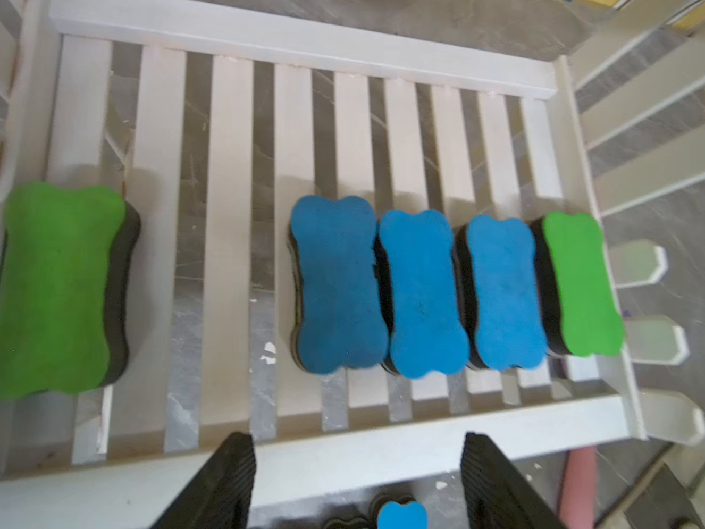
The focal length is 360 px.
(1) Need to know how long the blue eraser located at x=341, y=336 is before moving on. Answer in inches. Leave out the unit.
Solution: 3
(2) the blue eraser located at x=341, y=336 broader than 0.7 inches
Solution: yes
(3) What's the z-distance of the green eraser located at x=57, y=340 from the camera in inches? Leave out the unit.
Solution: 5
